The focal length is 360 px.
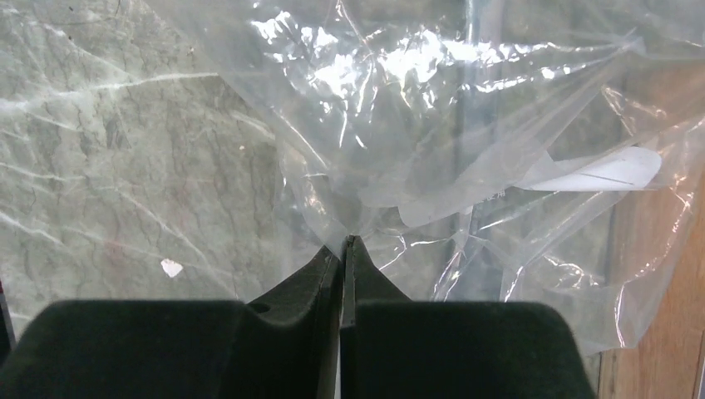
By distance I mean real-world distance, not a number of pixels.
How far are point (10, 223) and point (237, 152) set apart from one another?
4.02 inches

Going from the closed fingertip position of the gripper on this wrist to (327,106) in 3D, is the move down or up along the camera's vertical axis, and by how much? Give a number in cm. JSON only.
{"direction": "up", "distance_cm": 6.1}

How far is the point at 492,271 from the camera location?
20.2 cm

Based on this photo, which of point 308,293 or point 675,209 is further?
point 675,209

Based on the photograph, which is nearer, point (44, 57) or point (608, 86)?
point (44, 57)

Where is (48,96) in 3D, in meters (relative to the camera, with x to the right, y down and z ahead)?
(-0.127, -0.041, 0.146)

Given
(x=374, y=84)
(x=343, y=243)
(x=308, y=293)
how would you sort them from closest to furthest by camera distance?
(x=308, y=293) < (x=343, y=243) < (x=374, y=84)

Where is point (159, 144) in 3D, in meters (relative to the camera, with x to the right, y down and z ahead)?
(-0.088, -0.024, 0.158)

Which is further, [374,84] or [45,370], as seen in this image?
[374,84]

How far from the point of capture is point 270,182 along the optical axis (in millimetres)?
171

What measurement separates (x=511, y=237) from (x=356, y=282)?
137 millimetres

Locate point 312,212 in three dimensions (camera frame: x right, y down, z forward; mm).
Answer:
(-23, 7, 178)

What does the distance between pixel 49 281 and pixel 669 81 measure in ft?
1.060

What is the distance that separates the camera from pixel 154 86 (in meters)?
0.151

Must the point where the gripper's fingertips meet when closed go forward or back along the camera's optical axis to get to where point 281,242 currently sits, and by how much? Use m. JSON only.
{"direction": "forward", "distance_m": 0.031}

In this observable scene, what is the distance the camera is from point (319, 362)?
6.9 cm

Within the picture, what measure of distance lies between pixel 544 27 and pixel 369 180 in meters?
0.113

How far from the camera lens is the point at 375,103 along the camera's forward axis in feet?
0.556

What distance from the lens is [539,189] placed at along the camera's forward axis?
19.2cm

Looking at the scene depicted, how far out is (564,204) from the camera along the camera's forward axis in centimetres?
19.8

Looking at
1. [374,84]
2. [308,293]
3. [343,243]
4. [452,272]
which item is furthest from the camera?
[452,272]

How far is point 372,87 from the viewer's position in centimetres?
16.7

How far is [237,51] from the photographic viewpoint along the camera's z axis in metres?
0.153

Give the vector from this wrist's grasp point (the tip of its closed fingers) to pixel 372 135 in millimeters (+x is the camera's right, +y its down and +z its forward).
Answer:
(12, -48, 24)

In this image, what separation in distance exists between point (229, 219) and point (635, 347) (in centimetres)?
26.1

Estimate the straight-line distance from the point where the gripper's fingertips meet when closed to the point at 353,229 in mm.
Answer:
36
